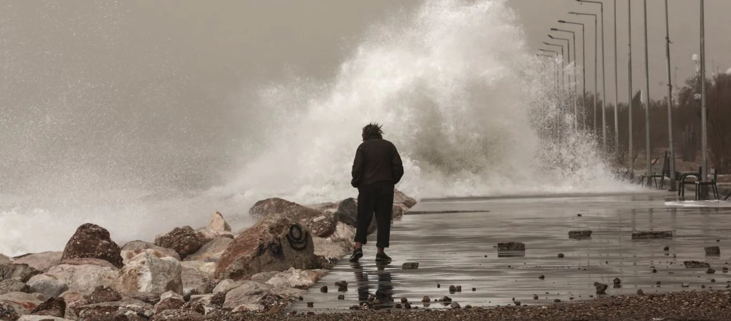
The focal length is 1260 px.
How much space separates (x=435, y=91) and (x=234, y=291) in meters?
50.2

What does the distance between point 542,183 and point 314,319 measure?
158 ft

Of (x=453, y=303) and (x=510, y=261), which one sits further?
(x=510, y=261)

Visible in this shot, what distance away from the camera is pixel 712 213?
26.9 meters

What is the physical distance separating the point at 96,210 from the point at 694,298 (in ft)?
115

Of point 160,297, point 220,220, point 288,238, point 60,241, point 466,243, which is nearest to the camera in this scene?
point 160,297

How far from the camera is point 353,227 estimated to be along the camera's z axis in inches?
936

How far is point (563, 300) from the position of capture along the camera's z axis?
10289mm

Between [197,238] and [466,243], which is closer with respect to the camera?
[466,243]

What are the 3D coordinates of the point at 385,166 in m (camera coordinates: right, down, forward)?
(0.24, 0.07, 15.18)

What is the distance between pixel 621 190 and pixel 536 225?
2672 centimetres

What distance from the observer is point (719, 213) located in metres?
26.6

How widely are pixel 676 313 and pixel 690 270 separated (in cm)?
381

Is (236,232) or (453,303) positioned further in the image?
(236,232)

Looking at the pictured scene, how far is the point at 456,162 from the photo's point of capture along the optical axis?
59531mm

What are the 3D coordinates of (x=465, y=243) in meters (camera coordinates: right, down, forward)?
(1.45, 1.21, 18.23)

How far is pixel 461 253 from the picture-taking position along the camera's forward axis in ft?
53.4

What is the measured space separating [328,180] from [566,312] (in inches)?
1852

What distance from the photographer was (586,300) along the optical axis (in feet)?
33.7

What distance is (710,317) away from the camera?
29.1ft

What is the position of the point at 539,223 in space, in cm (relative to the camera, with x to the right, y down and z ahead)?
(330, 120, 2381)

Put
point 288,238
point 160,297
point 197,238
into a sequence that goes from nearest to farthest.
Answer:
1. point 160,297
2. point 288,238
3. point 197,238

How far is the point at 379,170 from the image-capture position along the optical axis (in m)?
15.2
